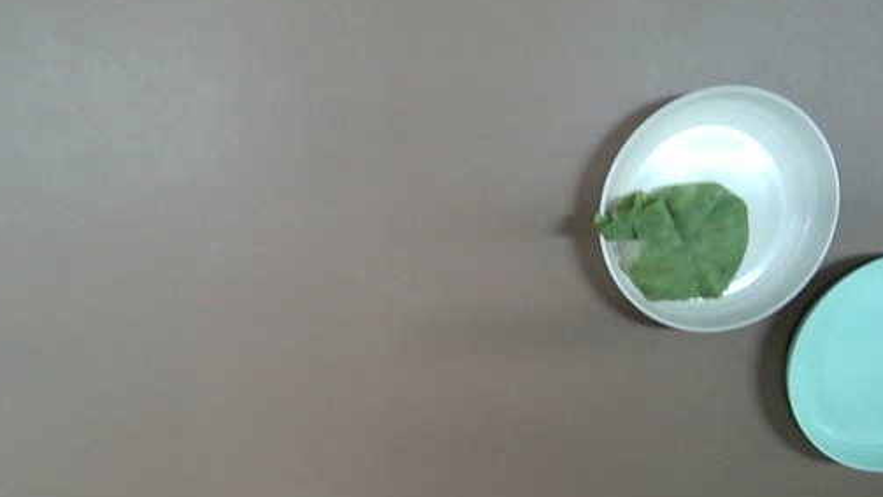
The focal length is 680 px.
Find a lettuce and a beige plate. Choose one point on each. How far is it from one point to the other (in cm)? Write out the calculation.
Lettuce: pixel (681, 237), depth: about 56.2 cm
Beige plate: pixel (769, 157), depth: about 55.9 cm
Offset across the image: about 9.8 cm
Depth offset = 56.2 - 55.9 = 0.3 cm
Total distance = sqrt(offset across the image^2 + depth offset^2) = sqrt(9.8^2 + 0.3^2) = 9.8 cm
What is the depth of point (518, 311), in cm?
58.8
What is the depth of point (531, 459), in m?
0.62
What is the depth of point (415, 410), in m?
0.60
